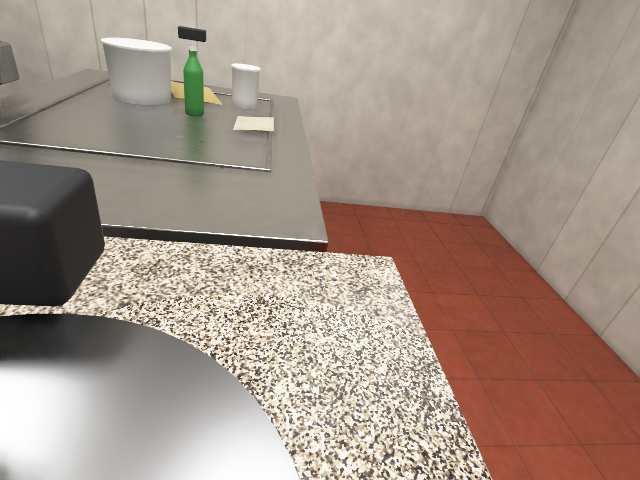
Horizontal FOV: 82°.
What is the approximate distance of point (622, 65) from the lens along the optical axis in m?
2.061

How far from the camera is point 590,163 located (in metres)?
2.216

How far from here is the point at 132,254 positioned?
2.205ft

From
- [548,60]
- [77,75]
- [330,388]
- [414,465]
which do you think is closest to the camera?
[414,465]

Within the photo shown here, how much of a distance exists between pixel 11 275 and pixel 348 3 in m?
2.562

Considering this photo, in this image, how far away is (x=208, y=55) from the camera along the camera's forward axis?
7.743ft

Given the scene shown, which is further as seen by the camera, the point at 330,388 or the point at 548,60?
the point at 548,60

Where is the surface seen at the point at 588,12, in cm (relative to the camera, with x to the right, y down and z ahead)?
(169.8, -143.9, 231.2)

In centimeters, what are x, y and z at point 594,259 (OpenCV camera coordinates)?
(160.8, 11.4, 214.2)

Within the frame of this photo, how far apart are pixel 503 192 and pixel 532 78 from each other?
33.68 inches

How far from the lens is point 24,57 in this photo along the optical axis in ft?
7.441

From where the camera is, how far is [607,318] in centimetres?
203.6

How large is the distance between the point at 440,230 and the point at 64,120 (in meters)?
2.472

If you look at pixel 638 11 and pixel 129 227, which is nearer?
pixel 129 227

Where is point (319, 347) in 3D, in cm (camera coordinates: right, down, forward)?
(-0.1, 16.3, 55.4)

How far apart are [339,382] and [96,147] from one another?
1.038m

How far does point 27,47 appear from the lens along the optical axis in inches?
88.25

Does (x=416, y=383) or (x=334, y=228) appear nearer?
(x=416, y=383)

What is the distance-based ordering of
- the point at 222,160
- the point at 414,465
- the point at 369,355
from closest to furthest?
the point at 414,465 < the point at 369,355 < the point at 222,160

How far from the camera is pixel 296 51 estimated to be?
7.864 ft

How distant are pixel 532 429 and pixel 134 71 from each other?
217.3 cm

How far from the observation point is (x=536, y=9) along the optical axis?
2401mm

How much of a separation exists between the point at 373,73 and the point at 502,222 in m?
1.574
